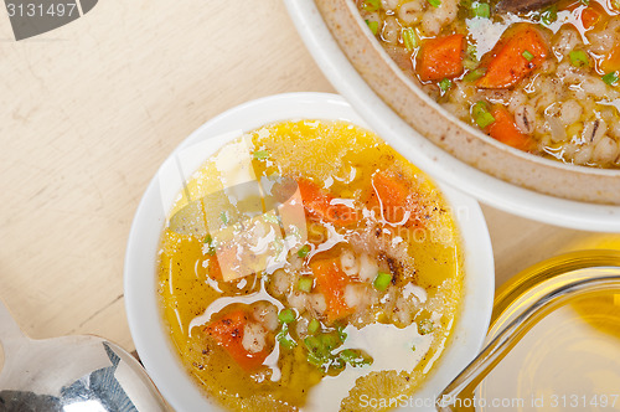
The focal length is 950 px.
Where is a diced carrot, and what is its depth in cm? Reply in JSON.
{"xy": [513, 57], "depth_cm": 28.2}
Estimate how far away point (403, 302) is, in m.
0.33
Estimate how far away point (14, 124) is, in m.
0.32
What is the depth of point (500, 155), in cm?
26.5
